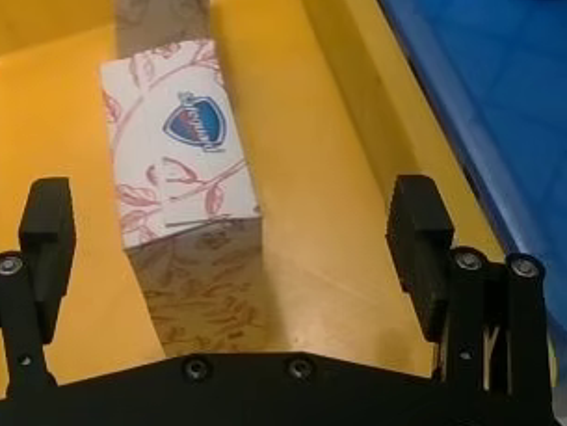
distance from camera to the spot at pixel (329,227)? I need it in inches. 11.5 inches
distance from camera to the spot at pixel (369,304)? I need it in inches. 11.0 inches
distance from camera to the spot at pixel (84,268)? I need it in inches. 11.4 inches
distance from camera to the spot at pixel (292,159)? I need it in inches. 12.1 inches
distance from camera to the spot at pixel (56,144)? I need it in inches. 12.5 inches
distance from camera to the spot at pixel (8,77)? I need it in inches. 13.3 inches
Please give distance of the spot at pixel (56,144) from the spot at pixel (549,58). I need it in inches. 8.6 inches
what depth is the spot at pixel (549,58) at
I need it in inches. 12.6 inches
